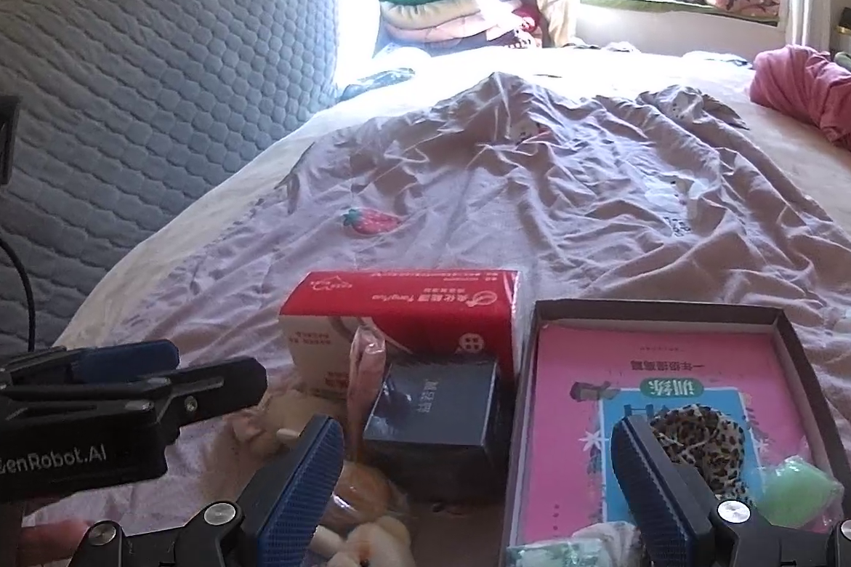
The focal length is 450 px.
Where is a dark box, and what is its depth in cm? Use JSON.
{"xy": [439, 420], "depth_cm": 25.0}
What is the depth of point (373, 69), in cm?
138.4
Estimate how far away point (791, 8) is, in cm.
187.6
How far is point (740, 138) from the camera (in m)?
0.615
